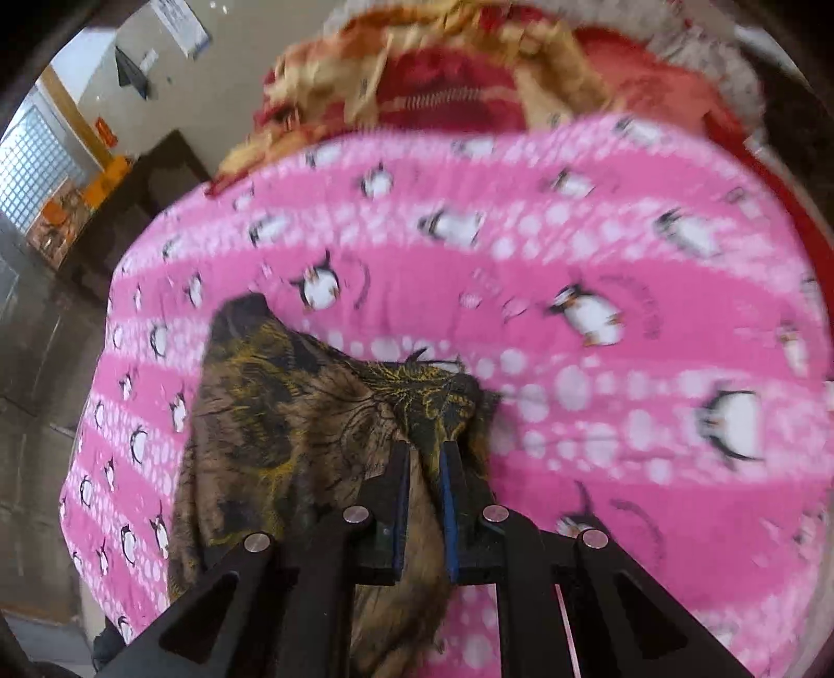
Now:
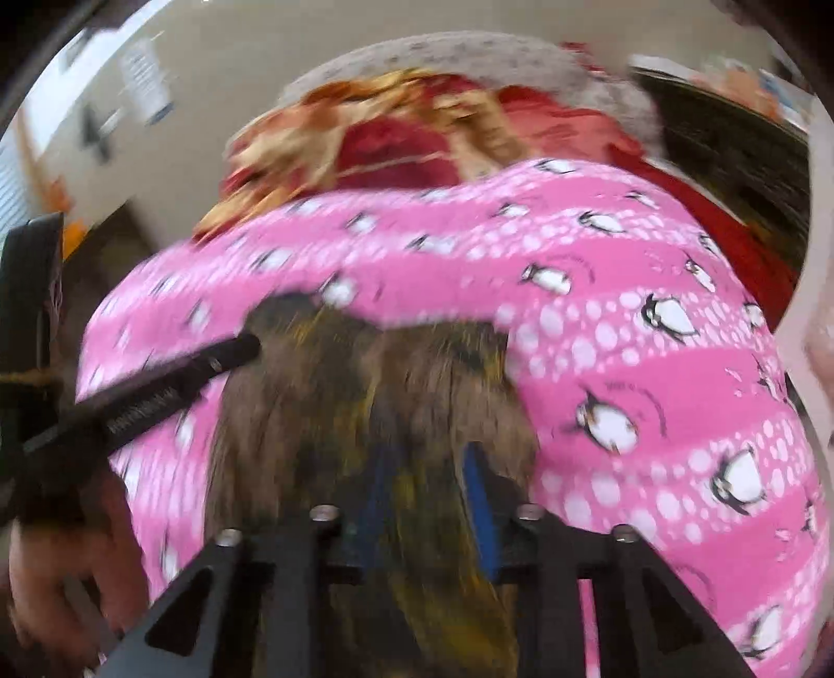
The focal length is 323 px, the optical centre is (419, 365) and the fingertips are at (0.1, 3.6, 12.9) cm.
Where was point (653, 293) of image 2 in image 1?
[727, 379]
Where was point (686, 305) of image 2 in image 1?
[764, 404]
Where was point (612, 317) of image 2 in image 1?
[658, 406]
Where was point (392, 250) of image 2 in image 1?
[399, 228]
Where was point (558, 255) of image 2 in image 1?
[615, 275]
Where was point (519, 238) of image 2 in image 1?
[569, 233]
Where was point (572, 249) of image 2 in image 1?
[636, 271]
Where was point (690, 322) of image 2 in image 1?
[758, 437]
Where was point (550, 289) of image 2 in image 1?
[586, 335]
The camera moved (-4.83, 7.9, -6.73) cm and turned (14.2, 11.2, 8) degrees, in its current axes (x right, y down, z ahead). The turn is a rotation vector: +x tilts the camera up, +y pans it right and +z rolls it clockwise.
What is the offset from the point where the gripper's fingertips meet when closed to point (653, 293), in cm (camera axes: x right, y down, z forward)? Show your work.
Same point in image 1: (727, 379)
Lens distortion: too large to triangulate
Depth: about 21.7 cm
Right of the camera: about 20.0 cm
Down from the camera: about -6.2 cm
From the fingertips = (right, down, depth) - fingertips = (20.0, -6.2, 21.7) - (0.1, 3.6, 12.9) = (19.9, -9.8, 8.8) cm
Between the fingers? no
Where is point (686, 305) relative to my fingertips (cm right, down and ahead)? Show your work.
Same point in image 1: (764, 404)
Lens distortion: too large to triangulate
Depth: about 20.4 cm
Right of the camera: about 23.0 cm
Down from the camera: about -5.2 cm
From the fingertips = (right, down, depth) - fingertips = (23.0, -5.2, 20.4) - (0.1, 3.6, 12.9) = (22.9, -8.8, 7.5) cm
Between the fingers? no
